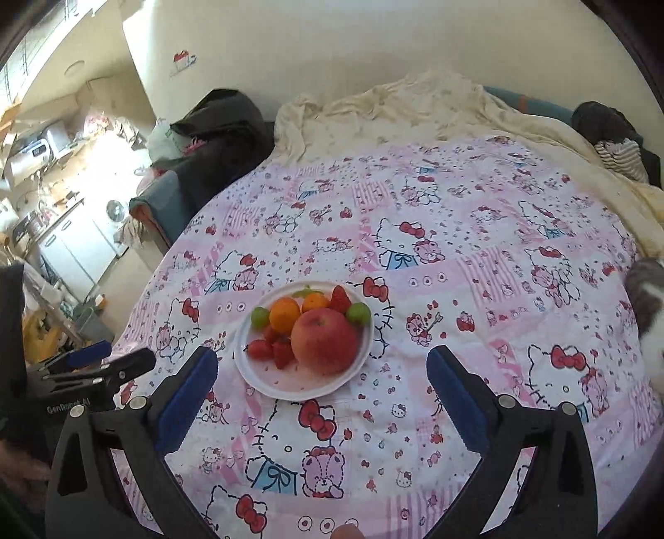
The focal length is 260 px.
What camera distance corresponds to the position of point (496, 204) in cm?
43.8

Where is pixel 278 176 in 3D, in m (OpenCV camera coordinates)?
(-0.148, -0.342, 0.824)

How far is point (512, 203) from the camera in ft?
1.402

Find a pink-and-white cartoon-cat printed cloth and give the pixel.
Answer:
(415,257)

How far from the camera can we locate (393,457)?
0.205m

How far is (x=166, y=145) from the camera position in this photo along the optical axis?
949 millimetres

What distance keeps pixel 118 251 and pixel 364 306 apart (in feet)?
9.596

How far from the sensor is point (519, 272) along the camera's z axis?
307mm

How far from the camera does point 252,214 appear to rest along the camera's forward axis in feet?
2.069

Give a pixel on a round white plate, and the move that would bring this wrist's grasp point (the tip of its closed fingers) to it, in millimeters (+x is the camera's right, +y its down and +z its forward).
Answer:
(290,384), offset (-42, 106, 184)

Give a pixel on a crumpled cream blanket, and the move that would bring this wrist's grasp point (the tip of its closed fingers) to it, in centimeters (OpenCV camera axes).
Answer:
(415,112), offset (48.0, -87.2, 92.2)

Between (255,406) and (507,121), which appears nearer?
(255,406)

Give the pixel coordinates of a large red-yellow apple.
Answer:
[325, 340]

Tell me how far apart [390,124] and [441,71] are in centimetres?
59.3

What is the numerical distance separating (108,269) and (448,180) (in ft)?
9.691

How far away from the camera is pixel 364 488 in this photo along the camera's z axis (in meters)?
0.185

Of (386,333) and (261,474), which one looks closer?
(261,474)

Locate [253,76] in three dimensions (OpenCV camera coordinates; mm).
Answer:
(-418, -1228, 1186)

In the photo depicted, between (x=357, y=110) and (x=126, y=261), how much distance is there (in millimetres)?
2482

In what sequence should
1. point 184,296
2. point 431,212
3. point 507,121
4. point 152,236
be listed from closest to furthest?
point 184,296 → point 431,212 → point 152,236 → point 507,121

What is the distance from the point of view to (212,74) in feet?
3.725
